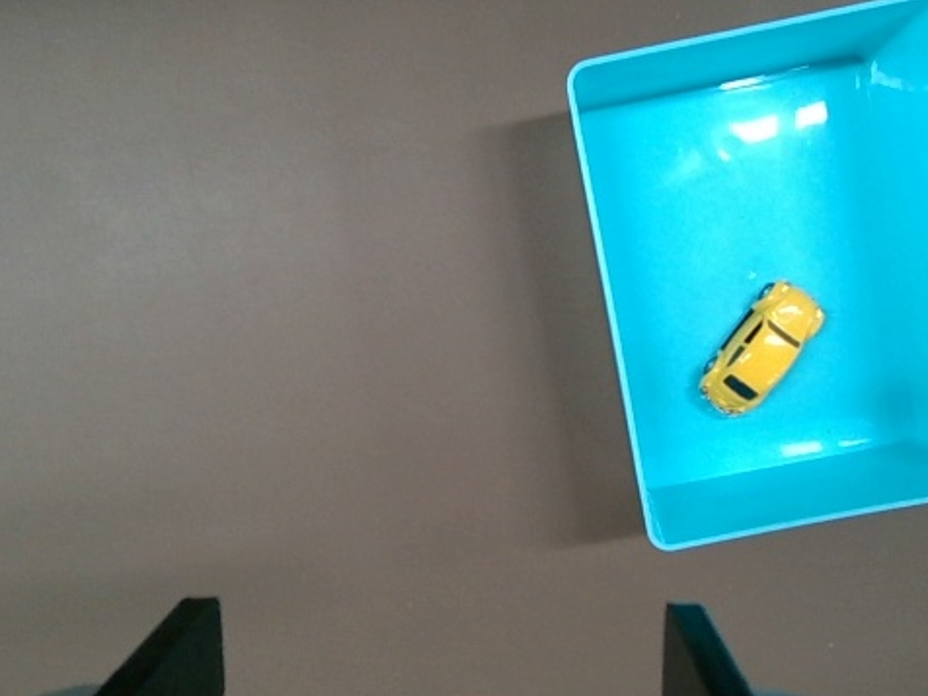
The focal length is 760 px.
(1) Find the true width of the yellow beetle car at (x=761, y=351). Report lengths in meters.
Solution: 0.046 meters
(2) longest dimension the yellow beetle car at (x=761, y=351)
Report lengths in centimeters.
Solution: That's around 10.5 centimeters.
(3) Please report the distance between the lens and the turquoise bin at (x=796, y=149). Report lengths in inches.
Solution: Depth: 22.3 inches.
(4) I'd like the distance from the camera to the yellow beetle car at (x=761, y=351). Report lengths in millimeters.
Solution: Maybe 551 millimeters.
